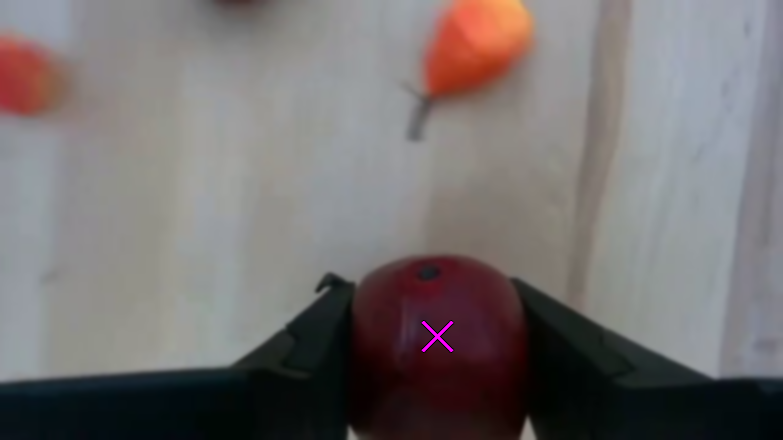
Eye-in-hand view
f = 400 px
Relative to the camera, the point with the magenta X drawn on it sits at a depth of 7.6 cm.
